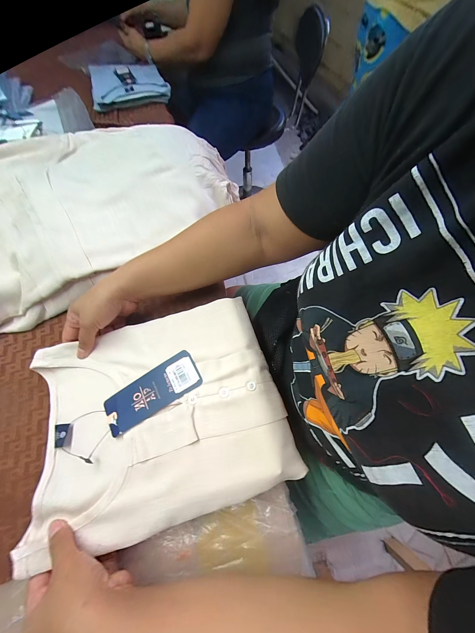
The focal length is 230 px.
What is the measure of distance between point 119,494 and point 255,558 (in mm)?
157

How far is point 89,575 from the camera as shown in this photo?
0.189 m

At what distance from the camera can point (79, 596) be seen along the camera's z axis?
0.176 m

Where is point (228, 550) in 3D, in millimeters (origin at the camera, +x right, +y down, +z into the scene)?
(-9, 246, 239)

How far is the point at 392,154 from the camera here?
0.143 m

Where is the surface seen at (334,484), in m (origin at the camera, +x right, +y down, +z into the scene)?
(0.147, 0.257, 0.346)

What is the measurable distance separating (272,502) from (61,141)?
66.9 cm

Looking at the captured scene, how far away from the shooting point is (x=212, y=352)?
27.7 centimetres

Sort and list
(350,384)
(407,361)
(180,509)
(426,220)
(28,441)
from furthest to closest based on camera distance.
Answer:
1. (28,441)
2. (180,509)
3. (350,384)
4. (407,361)
5. (426,220)

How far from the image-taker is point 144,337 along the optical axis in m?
0.302

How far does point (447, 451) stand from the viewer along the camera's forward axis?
0.407 feet

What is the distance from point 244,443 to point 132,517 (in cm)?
13.3

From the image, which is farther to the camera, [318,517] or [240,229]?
[318,517]

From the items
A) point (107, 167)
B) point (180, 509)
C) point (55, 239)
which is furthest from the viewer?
point (107, 167)

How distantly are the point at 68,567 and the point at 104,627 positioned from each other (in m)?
0.064

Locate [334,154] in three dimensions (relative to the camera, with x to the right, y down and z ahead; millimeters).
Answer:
(78, -129, 180)

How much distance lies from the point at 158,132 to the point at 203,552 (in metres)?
0.642

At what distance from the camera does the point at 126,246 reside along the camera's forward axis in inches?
14.20

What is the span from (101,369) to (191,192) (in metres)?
0.318

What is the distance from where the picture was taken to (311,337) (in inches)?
8.69

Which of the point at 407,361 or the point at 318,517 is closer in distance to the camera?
the point at 407,361

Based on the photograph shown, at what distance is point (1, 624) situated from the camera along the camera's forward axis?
8.76 inches
